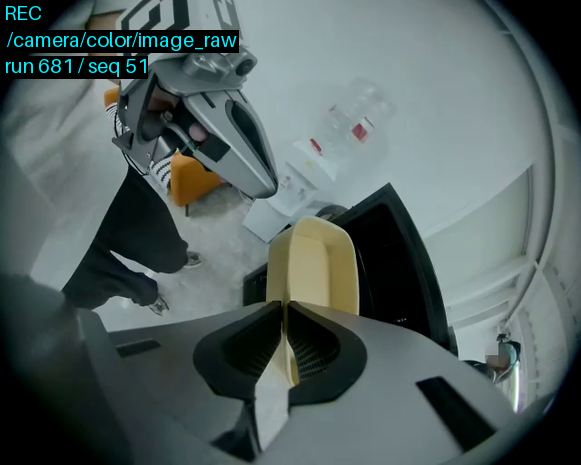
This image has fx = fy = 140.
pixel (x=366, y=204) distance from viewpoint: 0.309 m
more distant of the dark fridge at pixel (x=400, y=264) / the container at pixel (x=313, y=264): The dark fridge
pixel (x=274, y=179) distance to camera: 0.127 m
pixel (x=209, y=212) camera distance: 1.052 m
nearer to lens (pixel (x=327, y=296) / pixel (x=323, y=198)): Pixel (x=327, y=296)
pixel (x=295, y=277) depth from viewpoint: 0.155 m
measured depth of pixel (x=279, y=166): 0.742 m
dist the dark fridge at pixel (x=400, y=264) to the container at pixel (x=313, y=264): 0.231 m
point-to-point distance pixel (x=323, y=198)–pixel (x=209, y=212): 0.970 m
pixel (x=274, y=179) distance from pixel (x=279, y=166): 0.702 m
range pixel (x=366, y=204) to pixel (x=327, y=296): 0.252 m
